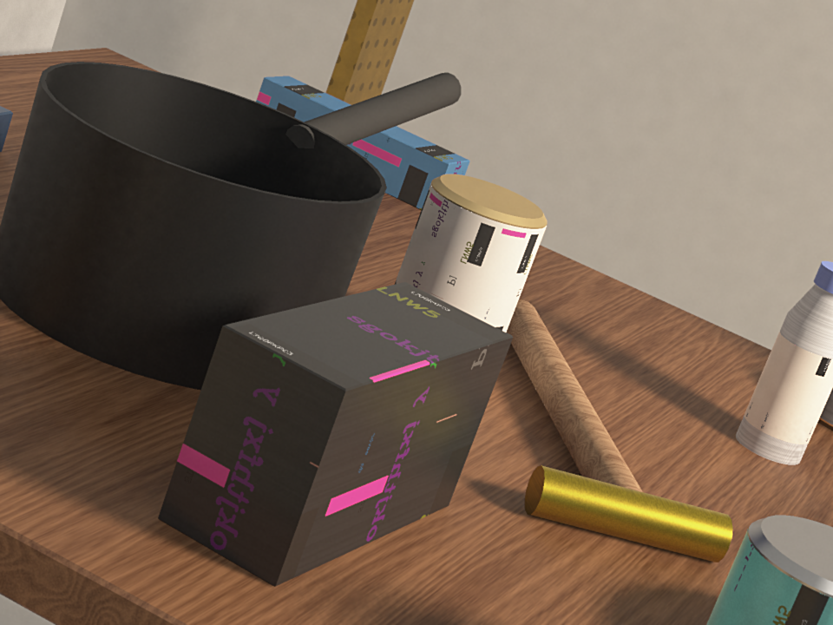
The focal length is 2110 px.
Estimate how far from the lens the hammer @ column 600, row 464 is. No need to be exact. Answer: ~1.16 m.
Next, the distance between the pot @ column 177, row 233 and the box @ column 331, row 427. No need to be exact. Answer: ~0.22 m.
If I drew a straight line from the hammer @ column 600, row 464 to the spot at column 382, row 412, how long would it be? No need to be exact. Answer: ~0.24 m.
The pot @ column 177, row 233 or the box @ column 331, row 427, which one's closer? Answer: The box.
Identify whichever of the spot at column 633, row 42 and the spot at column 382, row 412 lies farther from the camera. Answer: The spot at column 633, row 42.
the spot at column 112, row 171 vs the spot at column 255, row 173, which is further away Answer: The spot at column 255, row 173.
